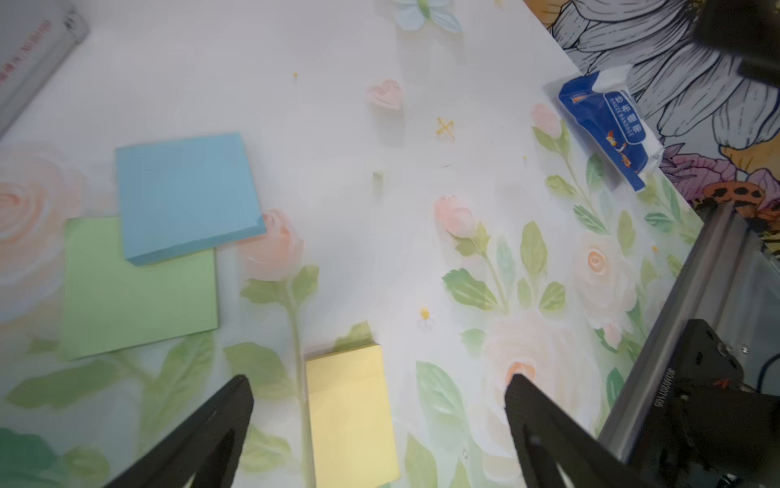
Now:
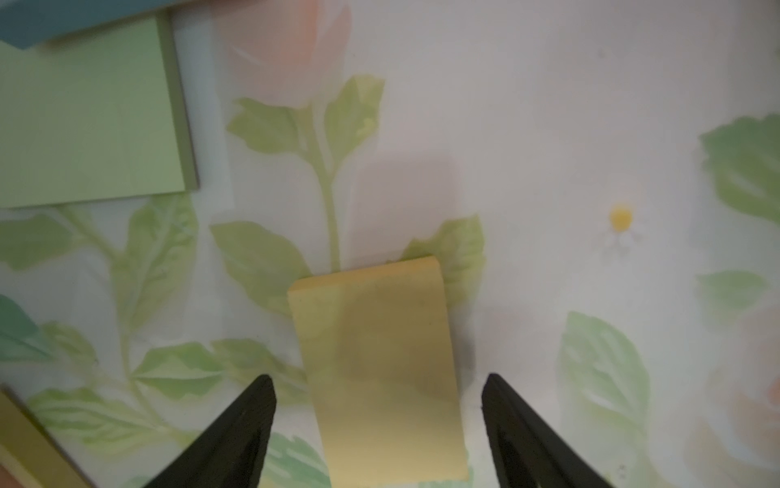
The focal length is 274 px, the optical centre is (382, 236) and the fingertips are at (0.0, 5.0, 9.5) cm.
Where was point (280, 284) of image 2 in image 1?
[266, 377]
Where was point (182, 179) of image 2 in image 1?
[216, 321]
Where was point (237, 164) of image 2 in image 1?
[244, 311]
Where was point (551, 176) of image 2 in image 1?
[393, 298]
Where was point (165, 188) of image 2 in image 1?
[203, 327]
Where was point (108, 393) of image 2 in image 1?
out of view
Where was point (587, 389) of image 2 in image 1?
[435, 404]
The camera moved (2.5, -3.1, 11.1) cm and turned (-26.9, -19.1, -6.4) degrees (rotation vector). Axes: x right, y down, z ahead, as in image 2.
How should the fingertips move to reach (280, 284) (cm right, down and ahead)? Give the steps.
Same point in image 1: (266, 377)
Lens distortion: small
Without the rotation = (266, 377) rotated by (26.9, 19.1, 6.4) degrees = (365, 226)
Parallax in x = 365 - 280 = 85 px
Pixels from centre = 365 - 382 = -17 px
Depth = (focal length * move right - pixels from centre * move ahead) / parallax = (274 * 2.5 - (-17) * 11.1) / 85 = (685 - (-188.7)) / 85 = 873.7 / 85 = 10.3 cm
Right of the camera = (x - centre x) * depth / focal length = (280 - 382) * 10.3 / 274 = -3.8 cm
Down from the camera = (y - centre y) * depth / focal length = (284 - 236) * 10.3 / 274 = 1.8 cm
Offset = (right, down, depth) - fingertips = (-3.8, 1.8, 10.3) - (0.0, 5.0, 9.5) = (-3.8, -3.2, 0.8) cm
Between the fingers? no
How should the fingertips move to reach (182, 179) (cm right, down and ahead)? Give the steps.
Same point in image 1: (216, 321)
Lens distortion: small
Without the rotation = (216, 321) rotated by (26.9, 19.1, 6.4) degrees = (326, 174)
Parallax in x = 326 - 182 = 144 px
Pixels from centre = 326 - 382 = -56 px
Depth = (focal length * move right - pixels from centre * move ahead) / parallax = (274 * 2.5 - (-56) * 11.1) / 144 = (685 - (-621.6)) / 144 = 1306.6 / 144 = 9.1 cm
Right of the camera = (x - centre x) * depth / focal length = (182 - 382) * 9.1 / 274 = -6.6 cm
Down from the camera = (y - centre y) * depth / focal length = (179 - 236) * 9.1 / 274 = -1.9 cm
Offset = (right, down, depth) - fingertips = (-6.6, -1.9, 9.1) - (0.0, 5.0, 9.5) = (-6.6, -6.9, -0.4) cm
Between the fingers? no
